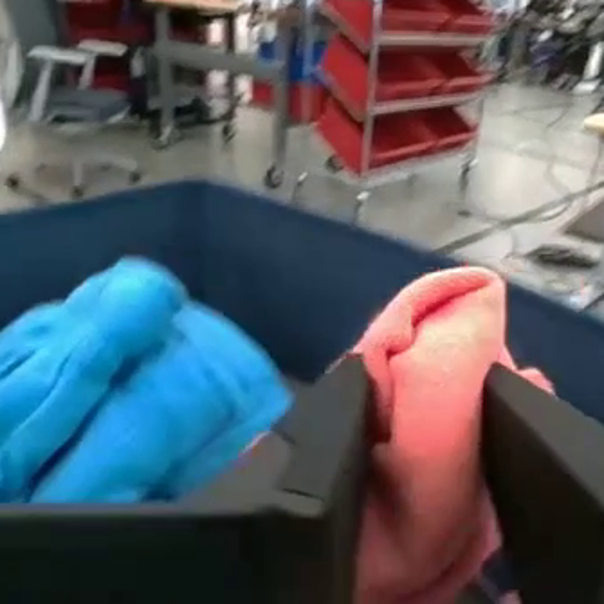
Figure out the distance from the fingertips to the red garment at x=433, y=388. 1.2 cm
